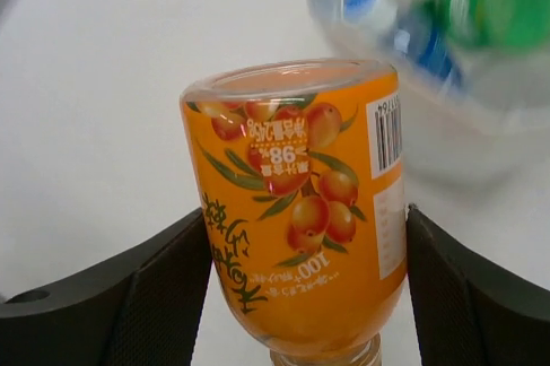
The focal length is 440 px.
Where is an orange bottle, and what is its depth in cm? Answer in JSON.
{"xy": [295, 142], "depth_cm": 10.3}
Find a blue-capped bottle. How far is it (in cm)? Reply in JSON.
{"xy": [415, 27], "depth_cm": 29.1}
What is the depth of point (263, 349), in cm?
41.9
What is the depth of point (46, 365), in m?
0.061
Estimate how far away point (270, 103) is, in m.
0.100
